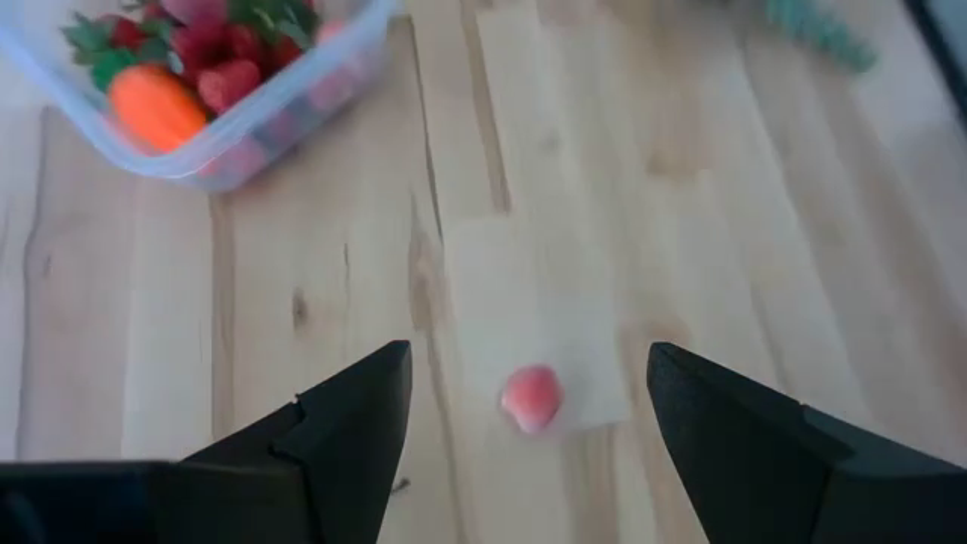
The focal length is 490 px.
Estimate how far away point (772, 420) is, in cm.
6.8
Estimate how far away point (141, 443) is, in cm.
25.3
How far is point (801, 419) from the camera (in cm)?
6.9
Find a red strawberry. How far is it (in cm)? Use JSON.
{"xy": [227, 82], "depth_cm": 27.5}
